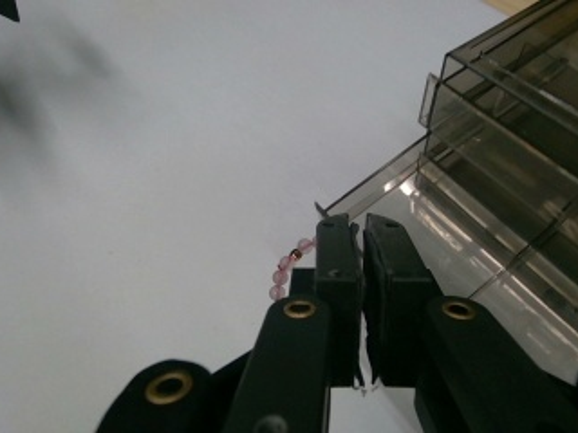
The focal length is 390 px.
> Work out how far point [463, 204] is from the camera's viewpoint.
0.225m
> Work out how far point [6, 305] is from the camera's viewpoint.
0.258m
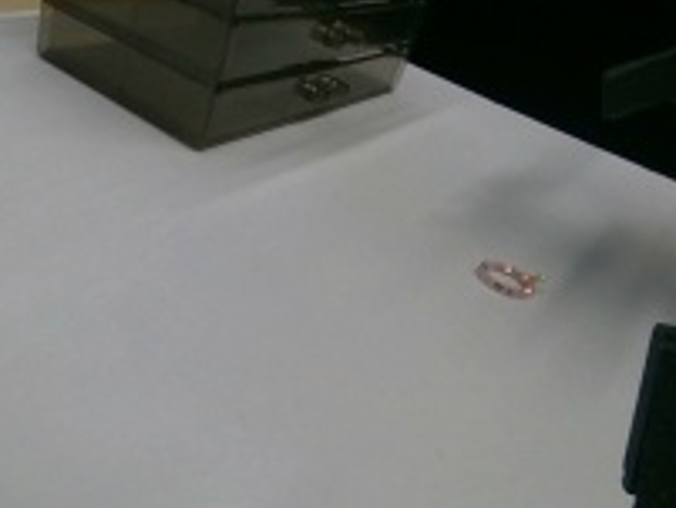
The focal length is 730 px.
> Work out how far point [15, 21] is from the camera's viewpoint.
0.450m
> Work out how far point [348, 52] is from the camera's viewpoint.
0.471m
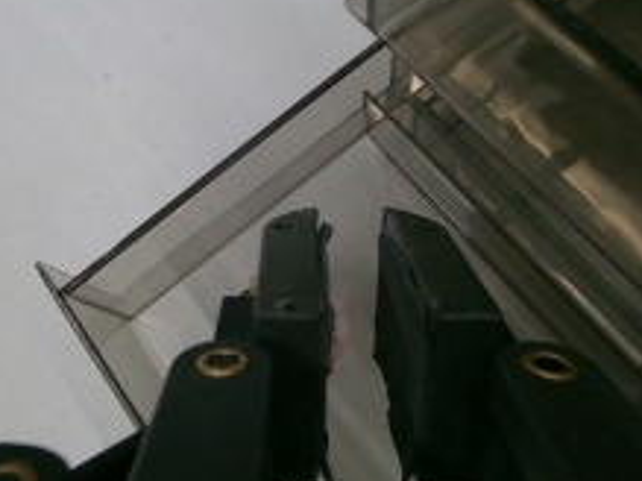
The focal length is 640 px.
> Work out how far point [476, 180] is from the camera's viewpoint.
0.142m
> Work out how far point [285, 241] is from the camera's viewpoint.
0.094m
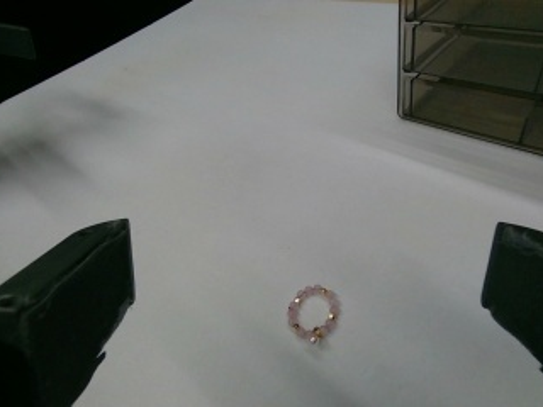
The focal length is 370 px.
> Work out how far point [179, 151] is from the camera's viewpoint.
0.314m
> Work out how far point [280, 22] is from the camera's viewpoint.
0.465m
